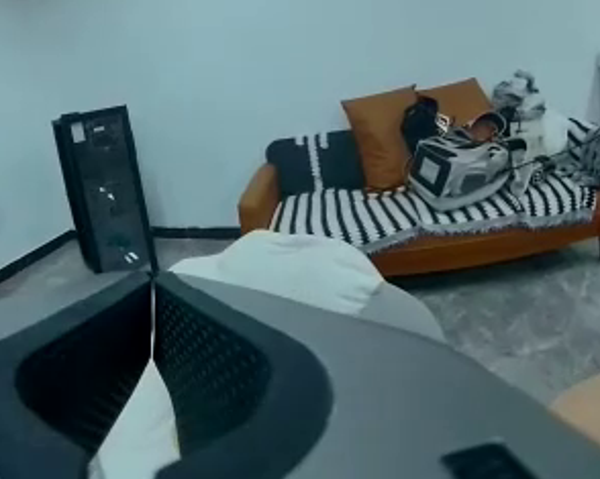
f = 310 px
**Question:** Estimate how far from the lens the spot at pixel 194,180 is. In m, please. Answer in JSON.
**Answer:** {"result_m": 1.99}

**Question:** Please report the distance between the lens and the spot at pixel 45,280. In m, please. Answer in JSON.
**Answer:** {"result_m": 1.69}

**Question:** Camera-wise, the spot at pixel 60,188 or the spot at pixel 309,29, which is closer? Answer in JSON.
**Answer:** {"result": "spot at pixel 309,29"}

**Question:** What's the depth of the spot at pixel 33,1 in this frame? In m, please. Answer in JSON.
**Answer:** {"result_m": 1.27}

**Question:** Depth to the spot at pixel 350,21, please. In m, please. Answer in JSON.
**Answer:** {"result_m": 1.50}

**Question:** What's the range from the camera to the spot at pixel 396,247? In m, please. Answer in JSON.
**Answer:** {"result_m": 1.34}

**Question:** In three-dimensional space, how far apart are the spot at pixel 396,247 and the spot at pixel 60,188? In m, please. Answer in JSON.
**Answer:** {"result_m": 2.42}

